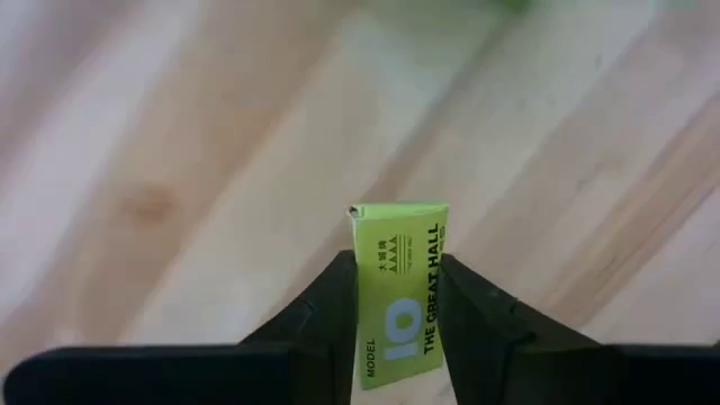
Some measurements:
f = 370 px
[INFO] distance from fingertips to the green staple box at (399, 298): 0.012 metres
